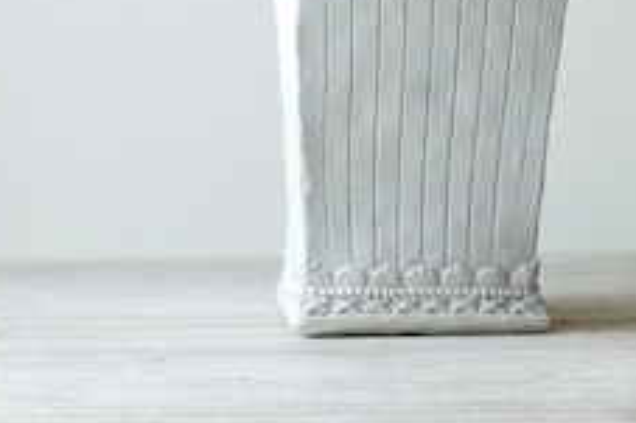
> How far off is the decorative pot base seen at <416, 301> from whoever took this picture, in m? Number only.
1.173
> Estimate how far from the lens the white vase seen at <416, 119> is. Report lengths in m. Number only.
1.169
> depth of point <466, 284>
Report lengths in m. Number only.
1.176
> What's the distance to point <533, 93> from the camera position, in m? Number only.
1.168
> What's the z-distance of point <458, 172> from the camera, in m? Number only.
1.173
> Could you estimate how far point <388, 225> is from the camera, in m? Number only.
1.176
